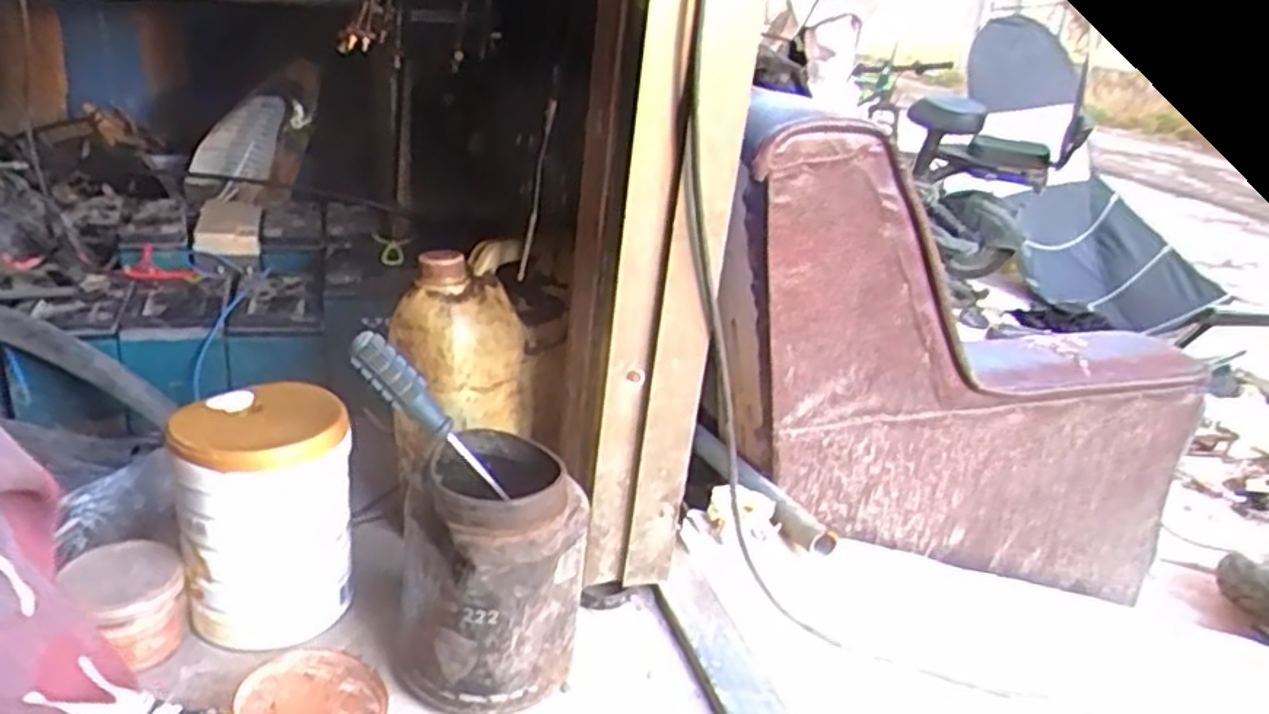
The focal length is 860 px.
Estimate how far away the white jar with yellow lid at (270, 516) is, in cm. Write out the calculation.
Edges: (258, 384), (258, 652)
Actual size ~ 21.4 cm
Size in the image = 652 - 384 = 268 px
Distance = focal length * actual size / size in the image = 860 * 21.4 / 268 = 68.7 cm
